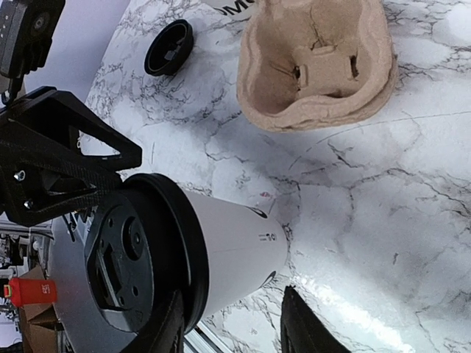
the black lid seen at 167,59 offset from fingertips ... left: 86 millimeters / up: 91 millimeters / forward: 299 millimeters
